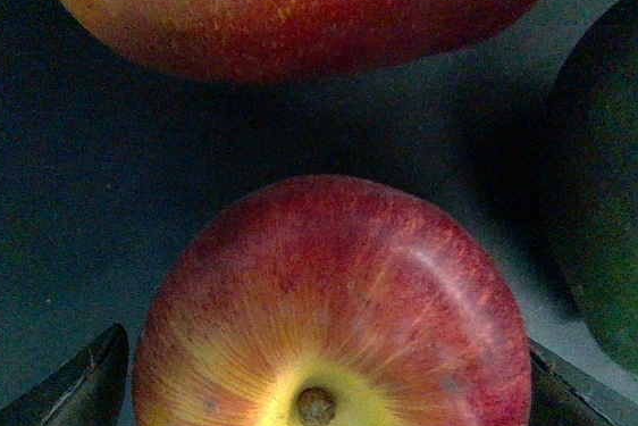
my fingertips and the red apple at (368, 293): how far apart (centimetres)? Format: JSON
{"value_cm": 3.6}
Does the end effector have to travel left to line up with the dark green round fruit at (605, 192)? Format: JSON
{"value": false}
